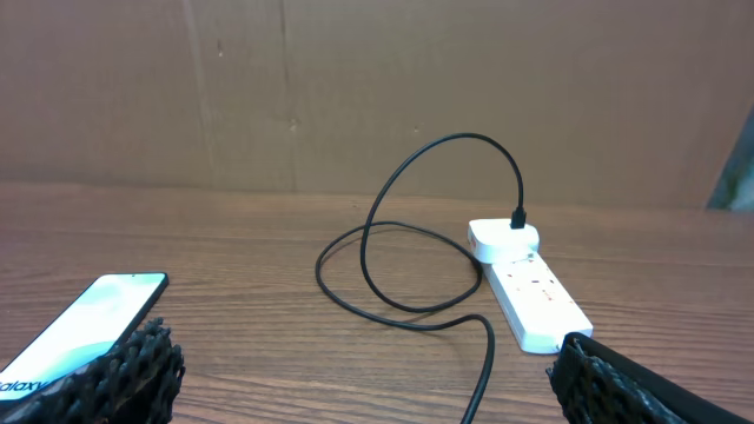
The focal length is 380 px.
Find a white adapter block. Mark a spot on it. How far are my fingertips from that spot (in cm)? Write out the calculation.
Where the fingertips would meet: pixel (372, 350), depth ~ 9.5 cm
White adapter block: pixel (501, 243), depth ~ 39.6 cm
Ahead = object depth - fingertip depth = 39.6 - 9.5 = 30.1 cm
Right of the fingertips ~ 13.2 cm
Down from the fingertips ~ -0.1 cm
Total distance = sqrt(ahead**2 + right**2 + down**2) = sqrt(30.1**2 + 13.2**2 + (-0.1)**2) = 32.9 cm
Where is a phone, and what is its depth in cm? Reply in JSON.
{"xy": [103, 316], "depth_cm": 35.5}
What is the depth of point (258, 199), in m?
0.614
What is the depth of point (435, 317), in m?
0.368
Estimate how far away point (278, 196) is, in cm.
62.9
